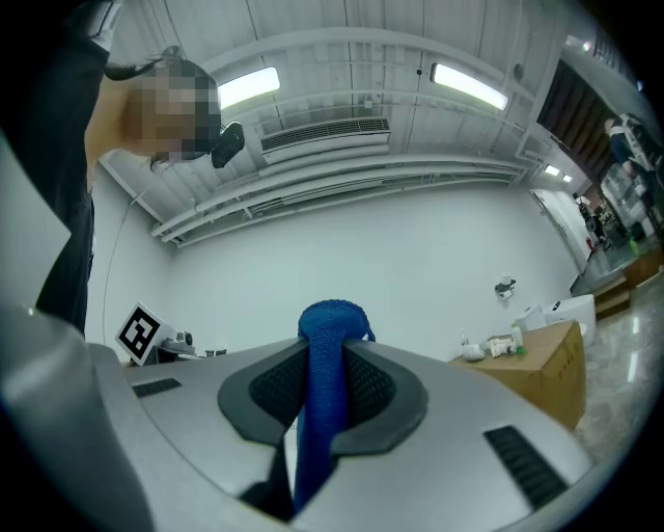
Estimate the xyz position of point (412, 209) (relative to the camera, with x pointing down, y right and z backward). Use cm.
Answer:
(-64.6, 102.2, -173.4)

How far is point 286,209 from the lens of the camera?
181.9 cm

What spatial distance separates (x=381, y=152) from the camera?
1.418 metres

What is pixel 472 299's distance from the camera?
116.2cm

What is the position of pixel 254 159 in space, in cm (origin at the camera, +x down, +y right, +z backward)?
(-115.5, -83.5, -148.2)

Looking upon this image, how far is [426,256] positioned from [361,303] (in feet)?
2.735

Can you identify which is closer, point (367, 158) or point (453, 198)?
point (367, 158)

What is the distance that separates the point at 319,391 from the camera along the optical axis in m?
0.077

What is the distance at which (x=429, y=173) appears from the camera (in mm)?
1719

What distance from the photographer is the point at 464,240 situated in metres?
1.453

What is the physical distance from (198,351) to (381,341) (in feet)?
5.954

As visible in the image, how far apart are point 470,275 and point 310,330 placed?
1.863 metres

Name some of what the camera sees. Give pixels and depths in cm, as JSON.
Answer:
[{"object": "blue cloth", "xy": [325, 395], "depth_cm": 7.6}]

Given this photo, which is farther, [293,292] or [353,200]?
[353,200]

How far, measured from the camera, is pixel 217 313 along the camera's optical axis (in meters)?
1.409

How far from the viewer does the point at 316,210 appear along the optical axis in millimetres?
1878

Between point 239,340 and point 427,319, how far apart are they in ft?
5.610

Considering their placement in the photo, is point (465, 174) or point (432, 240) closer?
point (432, 240)
